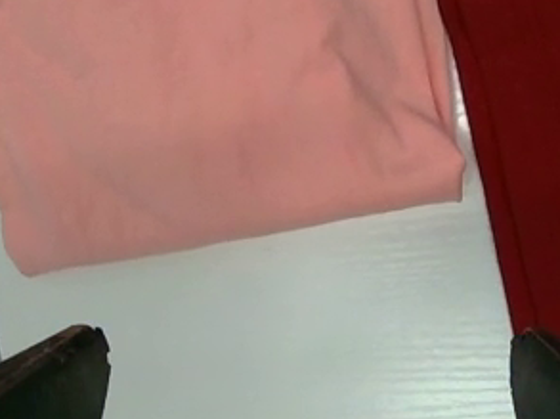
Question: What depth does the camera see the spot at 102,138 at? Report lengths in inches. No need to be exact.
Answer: 12 inches

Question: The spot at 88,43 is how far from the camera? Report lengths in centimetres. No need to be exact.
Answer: 29 centimetres

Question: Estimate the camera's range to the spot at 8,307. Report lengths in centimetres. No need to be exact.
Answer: 38 centimetres

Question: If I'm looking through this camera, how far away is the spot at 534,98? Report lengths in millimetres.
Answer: 270 millimetres

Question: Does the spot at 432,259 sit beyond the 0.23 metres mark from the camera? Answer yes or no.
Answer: yes

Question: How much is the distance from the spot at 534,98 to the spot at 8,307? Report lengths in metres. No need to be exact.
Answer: 0.27 metres

